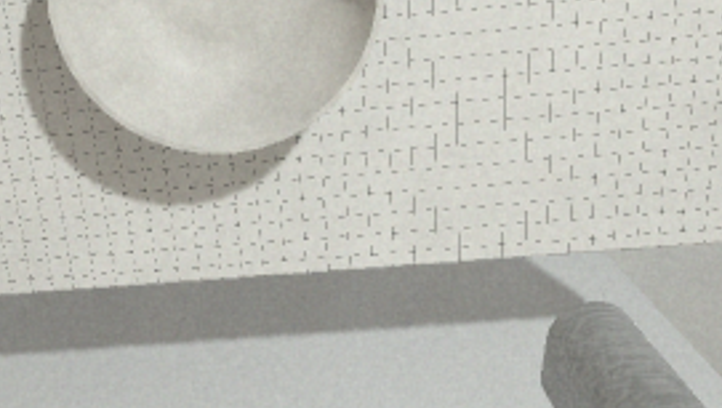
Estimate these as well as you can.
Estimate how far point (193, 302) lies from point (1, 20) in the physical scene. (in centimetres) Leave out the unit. 32
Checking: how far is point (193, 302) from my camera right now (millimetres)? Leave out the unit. 657
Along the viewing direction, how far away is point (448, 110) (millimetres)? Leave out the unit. 441
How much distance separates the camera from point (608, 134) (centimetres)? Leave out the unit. 46
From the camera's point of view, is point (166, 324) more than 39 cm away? yes
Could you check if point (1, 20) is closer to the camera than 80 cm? yes
